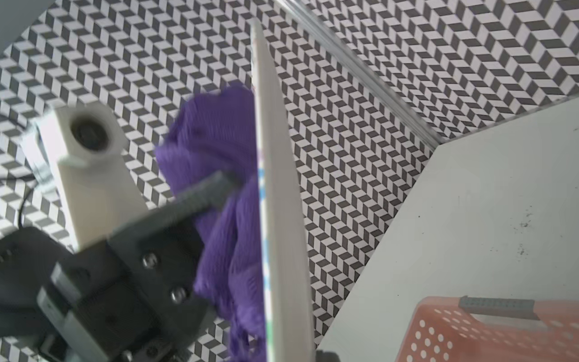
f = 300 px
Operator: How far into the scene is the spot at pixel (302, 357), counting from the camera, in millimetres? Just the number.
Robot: 65
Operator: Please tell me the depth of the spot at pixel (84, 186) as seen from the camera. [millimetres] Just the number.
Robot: 166
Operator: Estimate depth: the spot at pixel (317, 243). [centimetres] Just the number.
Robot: 74.1
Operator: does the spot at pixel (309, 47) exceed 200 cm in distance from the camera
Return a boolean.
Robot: False
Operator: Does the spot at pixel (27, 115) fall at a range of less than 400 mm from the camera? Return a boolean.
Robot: False
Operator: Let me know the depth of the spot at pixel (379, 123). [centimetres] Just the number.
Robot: 80.3
